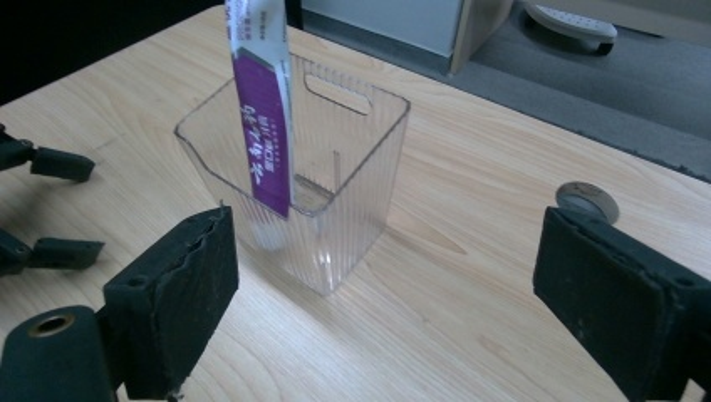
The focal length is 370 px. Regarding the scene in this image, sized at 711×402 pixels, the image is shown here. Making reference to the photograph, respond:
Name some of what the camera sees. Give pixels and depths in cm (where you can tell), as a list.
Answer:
- clear plastic box (336, 226)
- purple-and-white tube (264, 143): 23.5 cm
- small round metal disc (587, 201): 30.9 cm

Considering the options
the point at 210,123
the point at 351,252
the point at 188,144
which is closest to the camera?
the point at 188,144

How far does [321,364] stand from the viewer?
23.0 centimetres

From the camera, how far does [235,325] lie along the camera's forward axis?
245 mm

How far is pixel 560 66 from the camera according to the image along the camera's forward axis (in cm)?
148.0

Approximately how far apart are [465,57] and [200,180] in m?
1.393

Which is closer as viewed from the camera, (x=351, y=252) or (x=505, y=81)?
(x=351, y=252)

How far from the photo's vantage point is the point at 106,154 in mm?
347

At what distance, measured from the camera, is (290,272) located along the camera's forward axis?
265 millimetres

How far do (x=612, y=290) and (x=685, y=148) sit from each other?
1528 millimetres

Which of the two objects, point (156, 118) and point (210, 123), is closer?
point (210, 123)

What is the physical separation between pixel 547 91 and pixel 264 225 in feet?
4.800

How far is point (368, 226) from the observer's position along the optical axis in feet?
0.817

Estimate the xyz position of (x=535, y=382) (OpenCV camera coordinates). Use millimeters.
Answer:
(111, 112, 222)

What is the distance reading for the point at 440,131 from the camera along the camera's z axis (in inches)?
14.26

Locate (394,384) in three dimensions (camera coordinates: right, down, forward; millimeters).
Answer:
(25, 113, 223)

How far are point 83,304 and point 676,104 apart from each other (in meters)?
1.781

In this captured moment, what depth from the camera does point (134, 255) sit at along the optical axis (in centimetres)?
27.9
